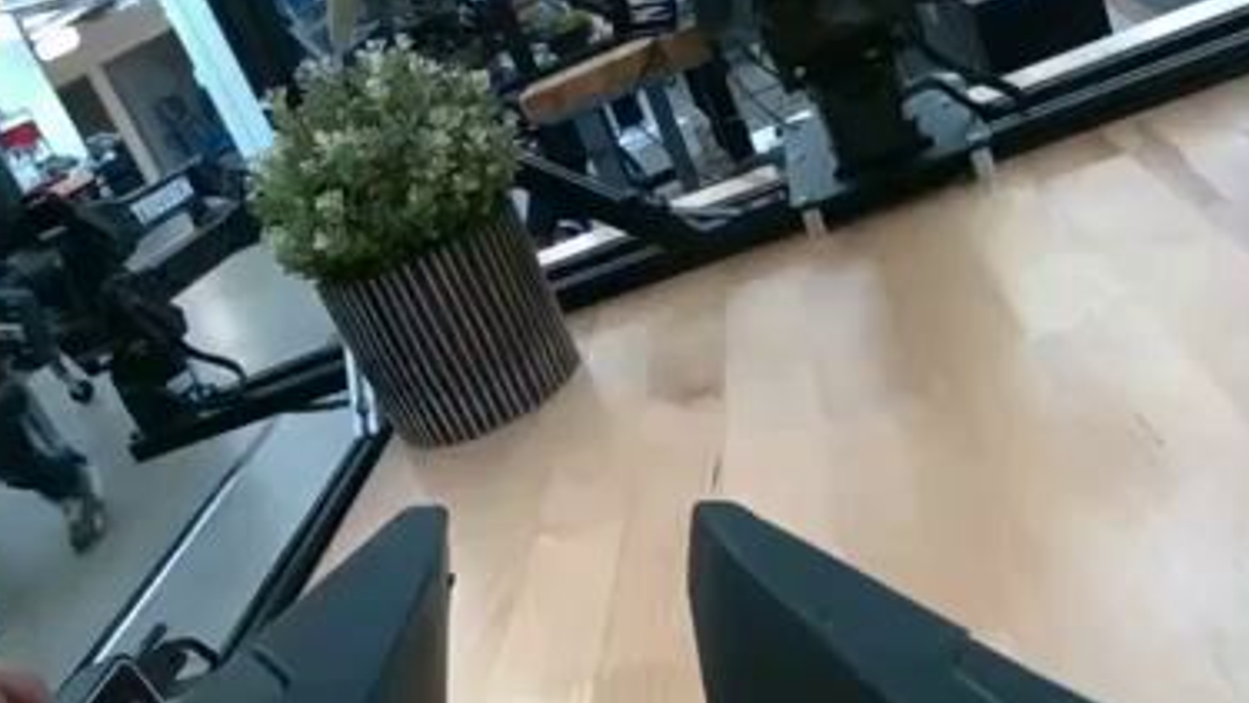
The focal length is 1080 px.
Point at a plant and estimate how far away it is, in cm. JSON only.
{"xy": [388, 171], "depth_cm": 57.6}
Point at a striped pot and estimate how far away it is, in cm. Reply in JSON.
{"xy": [454, 328], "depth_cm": 60.4}
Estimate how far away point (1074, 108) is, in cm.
62.9
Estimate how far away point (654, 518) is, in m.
0.462
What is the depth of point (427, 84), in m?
0.592
